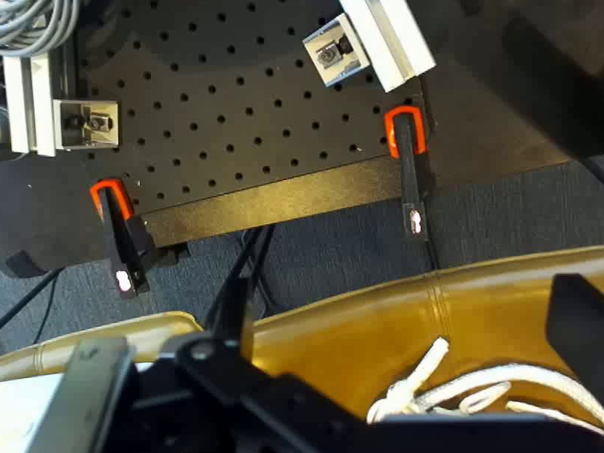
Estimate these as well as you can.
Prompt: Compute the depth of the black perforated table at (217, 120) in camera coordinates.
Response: 52 centimetres

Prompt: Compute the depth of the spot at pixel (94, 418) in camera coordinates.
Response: 9 centimetres

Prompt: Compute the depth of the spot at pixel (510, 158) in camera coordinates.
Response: 49 centimetres

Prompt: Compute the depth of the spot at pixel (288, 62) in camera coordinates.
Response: 49 centimetres

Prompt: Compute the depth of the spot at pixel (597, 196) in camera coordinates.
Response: 122 centimetres

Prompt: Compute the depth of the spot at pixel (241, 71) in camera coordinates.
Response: 50 centimetres

